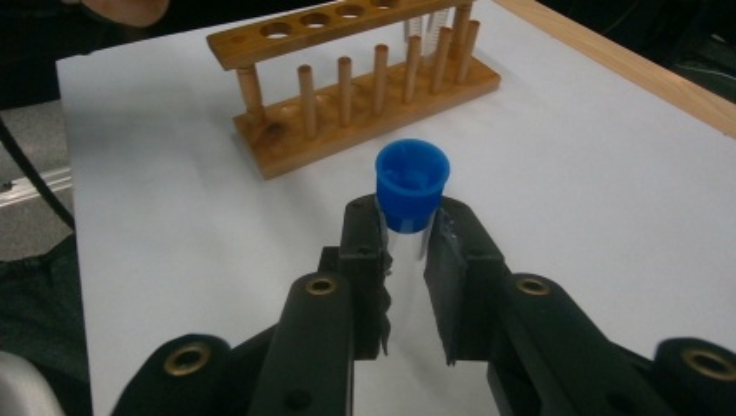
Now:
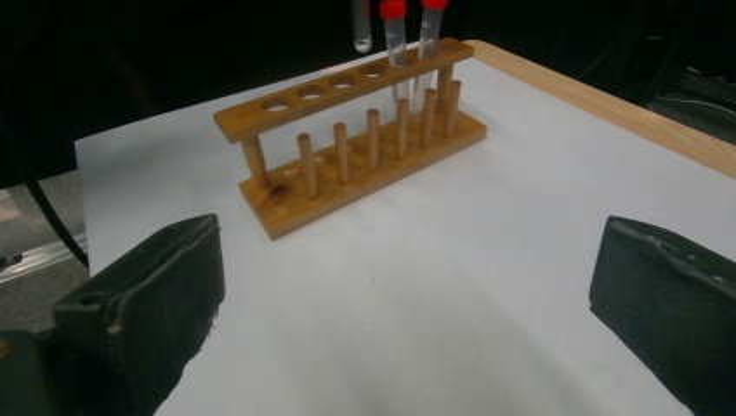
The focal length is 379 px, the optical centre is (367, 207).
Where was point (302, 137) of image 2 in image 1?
[303, 70]
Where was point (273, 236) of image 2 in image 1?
[266, 176]
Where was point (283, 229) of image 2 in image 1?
[278, 169]
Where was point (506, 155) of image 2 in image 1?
[518, 108]
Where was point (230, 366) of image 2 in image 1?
[217, 304]
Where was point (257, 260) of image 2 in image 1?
[250, 200]
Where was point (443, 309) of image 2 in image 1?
hidden
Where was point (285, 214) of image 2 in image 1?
[281, 153]
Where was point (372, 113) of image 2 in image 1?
[380, 49]
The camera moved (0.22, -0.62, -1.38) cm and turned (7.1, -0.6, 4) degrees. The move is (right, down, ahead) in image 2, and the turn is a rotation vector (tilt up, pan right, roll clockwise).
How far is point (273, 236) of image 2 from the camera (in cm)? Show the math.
Same point in image 1: (266, 176)
Lens distortion: small
With the camera's turn undone = (266, 176) rotated by (-7.1, 0.6, -4) degrees = (270, 230)
Shift in y = 230 − 236 = -6 px, too small to triangulate
Estimated depth ≈ 29.8 cm
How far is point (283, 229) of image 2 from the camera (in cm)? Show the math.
Same point in image 1: (278, 169)
Lens distortion: small
With the camera's turn undone = (278, 169) rotated by (-7.1, 0.6, -4) degrees = (282, 222)
Shift in y = 222 − 229 = -7 px, too small to triangulate
Estimated depth ≈ 30.0 cm
